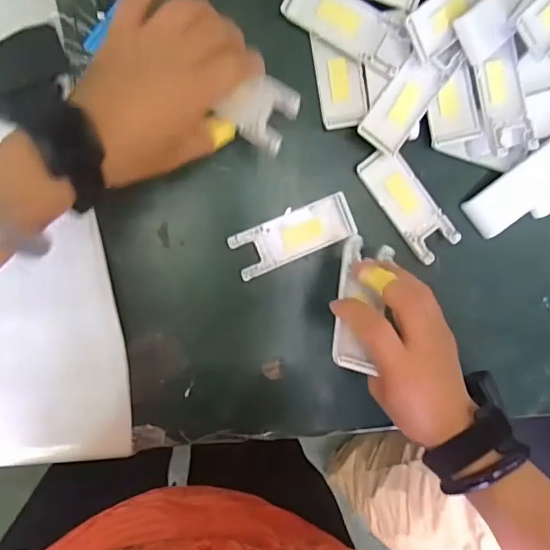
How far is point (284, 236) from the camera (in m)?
0.437
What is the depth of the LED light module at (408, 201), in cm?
44.7
